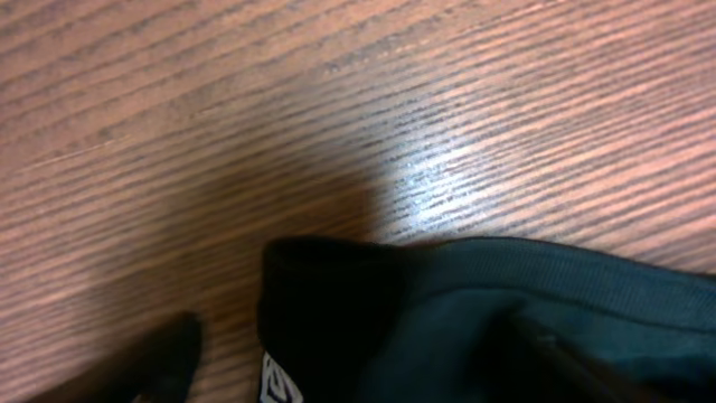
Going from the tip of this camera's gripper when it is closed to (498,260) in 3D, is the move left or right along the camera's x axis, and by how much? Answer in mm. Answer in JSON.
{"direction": "right", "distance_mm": 39}

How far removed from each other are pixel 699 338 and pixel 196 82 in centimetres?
16.1

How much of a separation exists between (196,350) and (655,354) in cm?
12.5

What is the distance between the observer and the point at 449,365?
10.0 cm

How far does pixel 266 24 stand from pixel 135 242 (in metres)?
0.074

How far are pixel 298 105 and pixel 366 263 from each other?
4.9cm

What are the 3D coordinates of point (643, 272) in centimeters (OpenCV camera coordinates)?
(8.1, 2.0, 10.3)

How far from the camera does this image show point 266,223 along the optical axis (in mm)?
105

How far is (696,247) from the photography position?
107 millimetres

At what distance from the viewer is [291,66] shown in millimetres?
105

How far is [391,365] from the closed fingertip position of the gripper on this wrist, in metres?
0.016

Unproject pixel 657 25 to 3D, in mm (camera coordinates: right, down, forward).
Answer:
(89, -53, 107)

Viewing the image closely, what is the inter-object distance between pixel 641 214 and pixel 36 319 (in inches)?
7.05

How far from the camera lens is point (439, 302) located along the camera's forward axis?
0.099 metres

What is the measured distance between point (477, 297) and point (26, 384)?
130mm

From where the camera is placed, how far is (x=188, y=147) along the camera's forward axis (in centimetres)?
10.5

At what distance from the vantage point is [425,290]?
9.9 centimetres

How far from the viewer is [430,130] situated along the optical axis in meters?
0.106

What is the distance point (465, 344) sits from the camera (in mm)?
100

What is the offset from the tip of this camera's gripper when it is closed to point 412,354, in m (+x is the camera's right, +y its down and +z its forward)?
(0.016, 0.008, 0.005)

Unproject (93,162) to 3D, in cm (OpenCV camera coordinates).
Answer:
(-7.7, -1.1, 10.4)

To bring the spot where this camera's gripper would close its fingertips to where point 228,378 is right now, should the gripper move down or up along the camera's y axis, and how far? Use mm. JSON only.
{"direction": "down", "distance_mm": 17}
